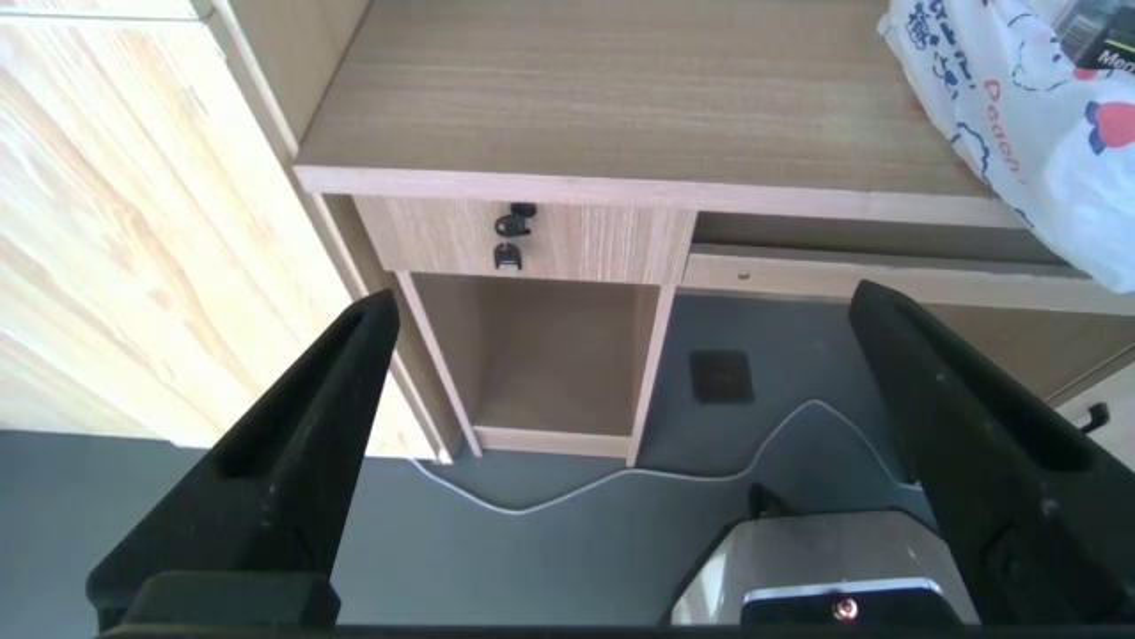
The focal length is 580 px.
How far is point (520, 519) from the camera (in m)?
0.968
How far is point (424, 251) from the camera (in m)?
0.524
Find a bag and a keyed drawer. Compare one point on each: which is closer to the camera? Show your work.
Bag: pixel (1031, 114), depth ≈ 36.3 cm
Keyed drawer: pixel (435, 236), depth ≈ 50.6 cm
Comparison: 36.3 < 50.6
Answer: bag
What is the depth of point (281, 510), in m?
0.079
